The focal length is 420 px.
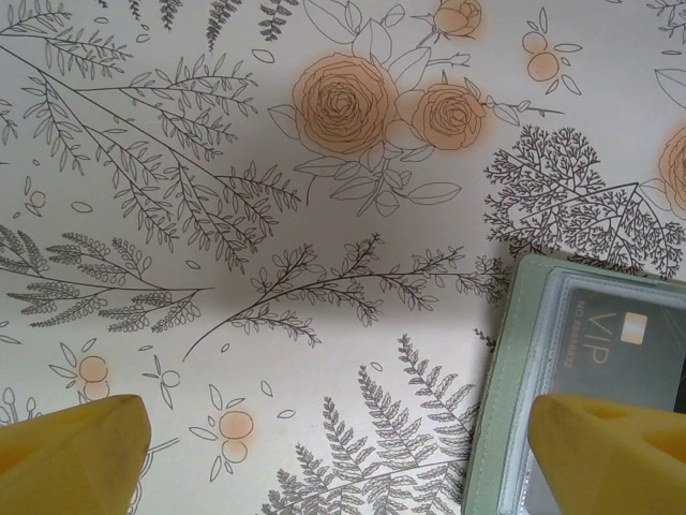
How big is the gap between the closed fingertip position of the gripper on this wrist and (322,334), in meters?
0.068

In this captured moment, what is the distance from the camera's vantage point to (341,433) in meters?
0.160

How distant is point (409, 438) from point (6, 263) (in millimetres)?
168

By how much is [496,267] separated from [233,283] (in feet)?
0.335

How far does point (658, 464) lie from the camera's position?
63mm

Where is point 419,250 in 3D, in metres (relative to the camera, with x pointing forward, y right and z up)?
(0.162, 0.028, 0.003)

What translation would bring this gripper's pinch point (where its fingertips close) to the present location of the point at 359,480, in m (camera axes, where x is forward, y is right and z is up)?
(0.067, 0.003, -0.051)

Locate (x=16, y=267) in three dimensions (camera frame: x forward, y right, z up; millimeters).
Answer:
(157, -125, -4)

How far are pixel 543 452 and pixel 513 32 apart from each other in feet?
0.498

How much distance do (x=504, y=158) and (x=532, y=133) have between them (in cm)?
1.5

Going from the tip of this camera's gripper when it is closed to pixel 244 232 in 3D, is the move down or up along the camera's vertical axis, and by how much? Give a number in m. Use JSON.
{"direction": "up", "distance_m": 0.044}

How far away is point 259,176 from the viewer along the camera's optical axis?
16.0 cm

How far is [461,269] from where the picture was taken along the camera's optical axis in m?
0.162

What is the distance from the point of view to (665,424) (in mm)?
76

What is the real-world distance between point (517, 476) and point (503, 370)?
42 mm

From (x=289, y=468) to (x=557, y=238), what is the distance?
5.40 inches

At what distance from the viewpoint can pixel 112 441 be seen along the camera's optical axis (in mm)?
76

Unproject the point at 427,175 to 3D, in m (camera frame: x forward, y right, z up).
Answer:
(0.162, 0.031, 0.032)

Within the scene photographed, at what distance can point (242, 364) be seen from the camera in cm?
15.9

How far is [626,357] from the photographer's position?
15.6 cm

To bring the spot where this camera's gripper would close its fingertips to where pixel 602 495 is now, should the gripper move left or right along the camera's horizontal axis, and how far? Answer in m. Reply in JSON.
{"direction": "right", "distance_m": 0.045}

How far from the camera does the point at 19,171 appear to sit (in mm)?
157
